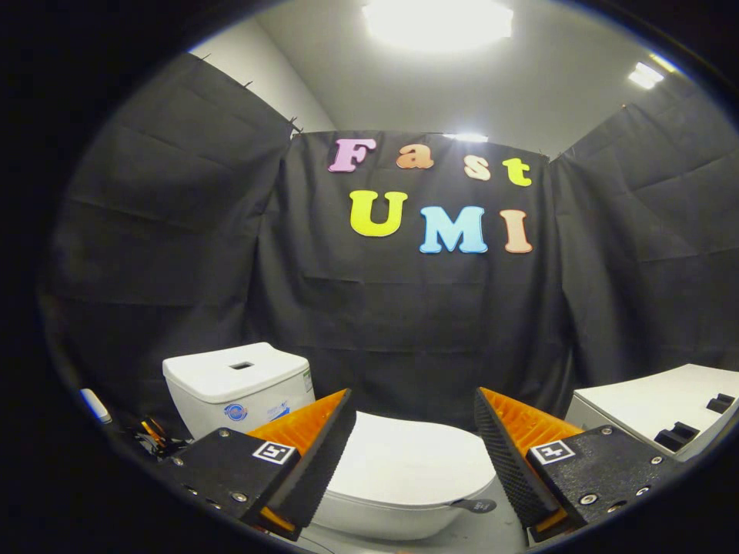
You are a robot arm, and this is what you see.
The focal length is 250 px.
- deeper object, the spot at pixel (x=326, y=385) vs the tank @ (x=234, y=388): spot at pixel (x=326, y=385)
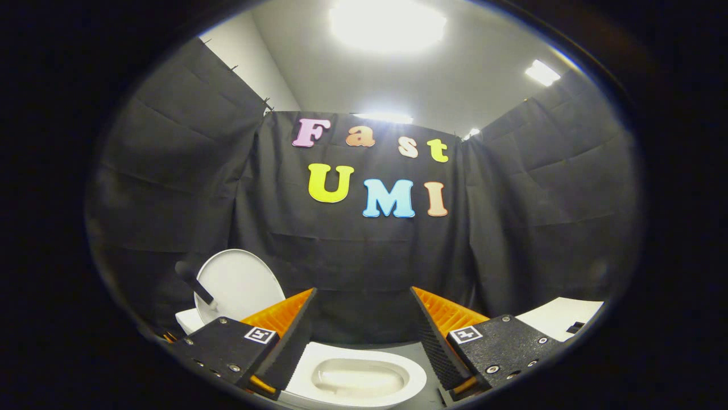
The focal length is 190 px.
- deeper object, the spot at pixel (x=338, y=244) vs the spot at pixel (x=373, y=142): spot at pixel (x=373, y=142)
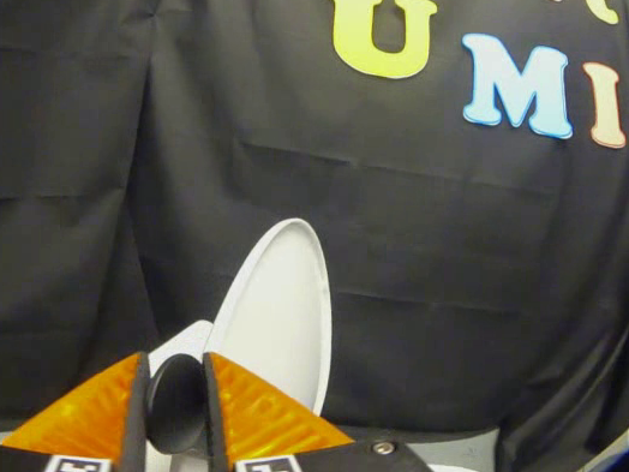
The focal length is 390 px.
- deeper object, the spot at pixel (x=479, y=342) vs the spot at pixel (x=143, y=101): spot at pixel (x=479, y=342)
